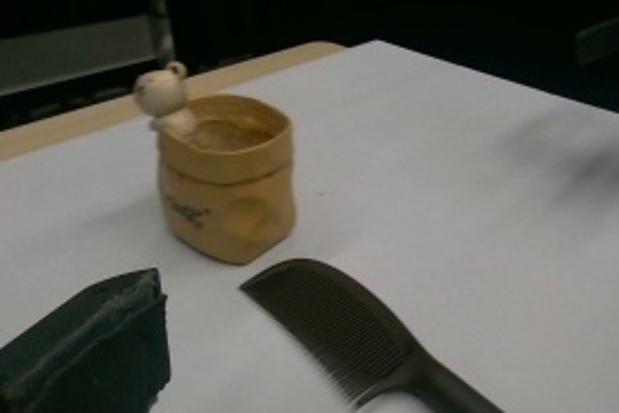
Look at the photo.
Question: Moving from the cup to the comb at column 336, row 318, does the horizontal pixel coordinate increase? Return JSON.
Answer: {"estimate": "yes"}

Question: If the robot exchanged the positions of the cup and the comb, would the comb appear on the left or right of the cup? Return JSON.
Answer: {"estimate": "left"}

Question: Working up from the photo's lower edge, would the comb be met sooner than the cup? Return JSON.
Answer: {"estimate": "yes"}

